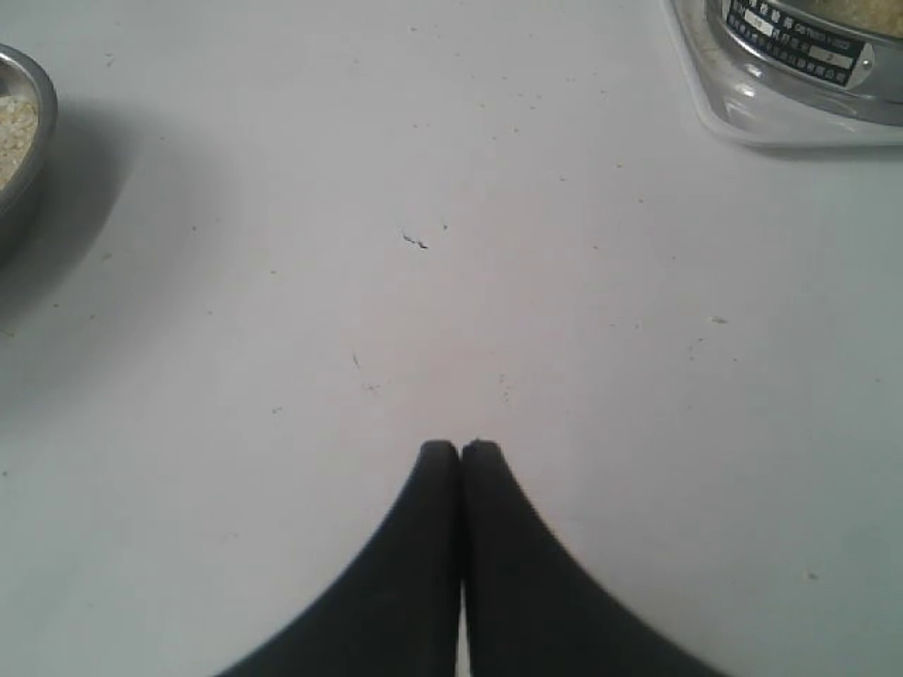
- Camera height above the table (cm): 22
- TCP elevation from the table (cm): 11
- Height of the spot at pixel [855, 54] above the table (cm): 4
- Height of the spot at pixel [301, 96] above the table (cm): 0
